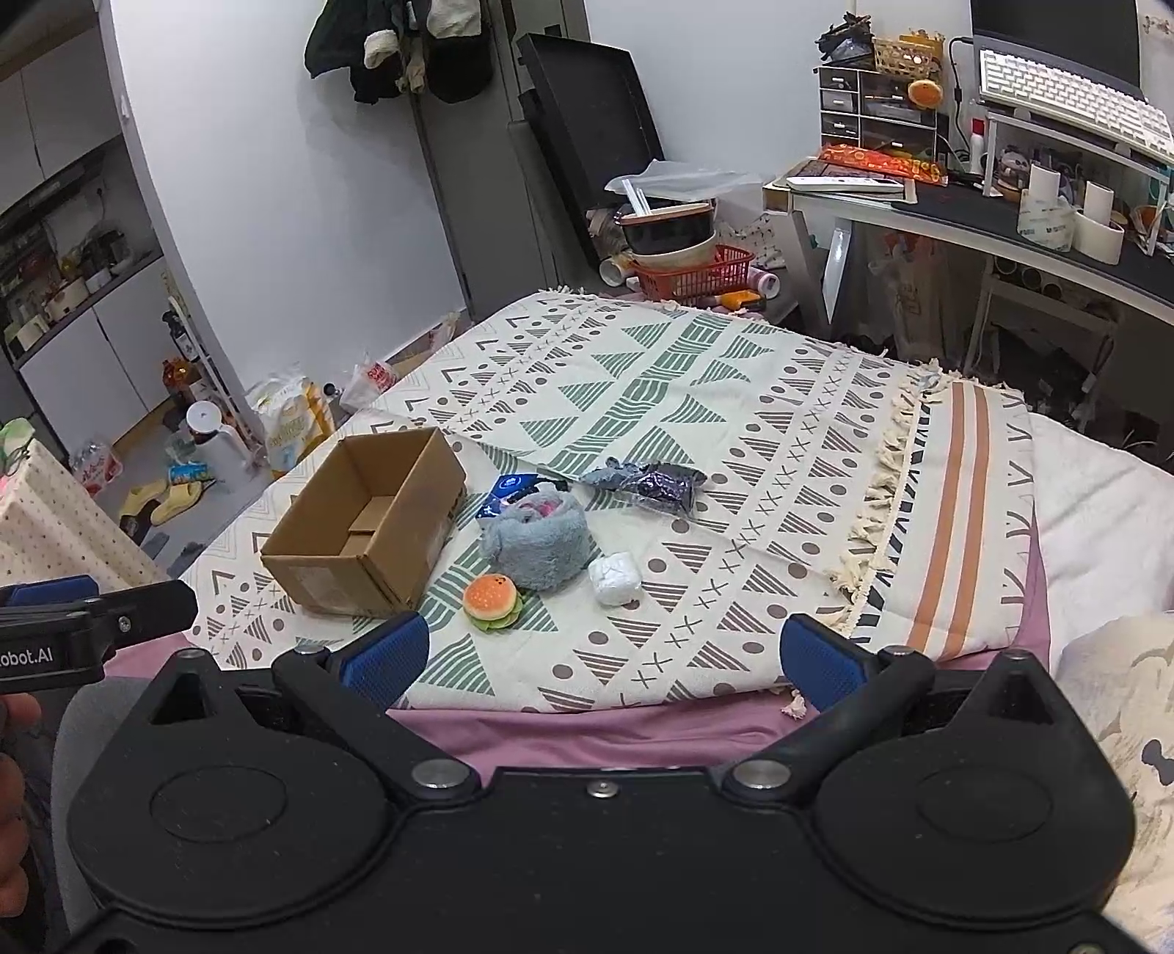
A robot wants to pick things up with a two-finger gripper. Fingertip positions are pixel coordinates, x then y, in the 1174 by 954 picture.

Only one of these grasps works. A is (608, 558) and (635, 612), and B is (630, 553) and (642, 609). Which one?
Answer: B

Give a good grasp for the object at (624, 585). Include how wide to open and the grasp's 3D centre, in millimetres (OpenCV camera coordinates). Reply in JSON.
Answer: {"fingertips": [[589, 612], [644, 558]], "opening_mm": 78, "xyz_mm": [15, 91, 490]}

